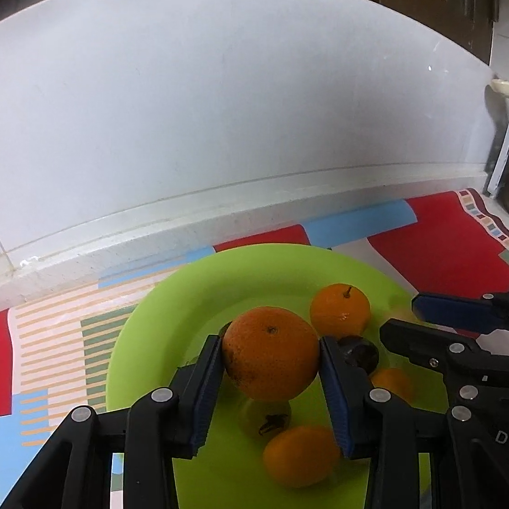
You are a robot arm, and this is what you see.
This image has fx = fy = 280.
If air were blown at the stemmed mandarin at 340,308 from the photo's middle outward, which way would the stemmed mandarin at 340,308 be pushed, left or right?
Right.
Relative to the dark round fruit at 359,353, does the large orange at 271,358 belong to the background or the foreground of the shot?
The foreground.
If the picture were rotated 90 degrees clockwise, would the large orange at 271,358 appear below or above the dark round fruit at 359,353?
Above.
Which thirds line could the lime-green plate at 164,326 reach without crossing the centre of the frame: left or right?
Left.
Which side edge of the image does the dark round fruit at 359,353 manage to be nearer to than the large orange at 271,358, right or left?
Right.
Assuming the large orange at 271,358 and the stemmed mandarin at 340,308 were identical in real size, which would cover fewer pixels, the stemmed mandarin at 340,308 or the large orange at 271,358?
The stemmed mandarin.
